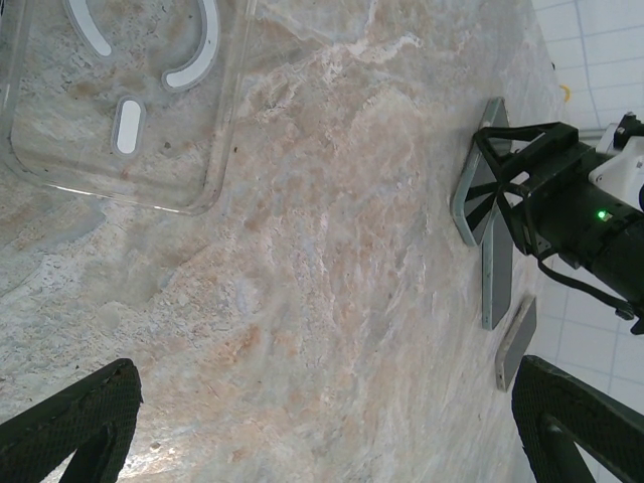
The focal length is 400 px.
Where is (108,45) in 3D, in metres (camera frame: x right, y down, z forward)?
(-0.074, -0.068, 0.135)

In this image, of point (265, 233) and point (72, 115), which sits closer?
point (72, 115)

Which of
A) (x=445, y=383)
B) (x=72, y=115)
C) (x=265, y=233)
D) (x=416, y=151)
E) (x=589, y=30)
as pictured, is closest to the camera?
(x=72, y=115)

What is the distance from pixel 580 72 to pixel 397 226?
21.30 inches

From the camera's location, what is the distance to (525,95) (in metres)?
0.497

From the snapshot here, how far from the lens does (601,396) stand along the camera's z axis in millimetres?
71

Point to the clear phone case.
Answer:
[112,101]

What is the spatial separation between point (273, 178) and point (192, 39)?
0.232 ft

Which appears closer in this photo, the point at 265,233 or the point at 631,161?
the point at 265,233

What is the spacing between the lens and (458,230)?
1.261 feet

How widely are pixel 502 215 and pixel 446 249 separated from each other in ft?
0.398

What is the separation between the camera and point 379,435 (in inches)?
12.42

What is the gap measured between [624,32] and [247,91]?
0.589 metres

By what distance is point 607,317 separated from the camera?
727mm

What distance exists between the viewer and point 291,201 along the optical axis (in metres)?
0.212

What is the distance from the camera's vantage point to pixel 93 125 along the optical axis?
13.6cm

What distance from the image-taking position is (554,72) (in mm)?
591

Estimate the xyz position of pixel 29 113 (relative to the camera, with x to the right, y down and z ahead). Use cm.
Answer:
(-9.1, -4.1, 12.2)
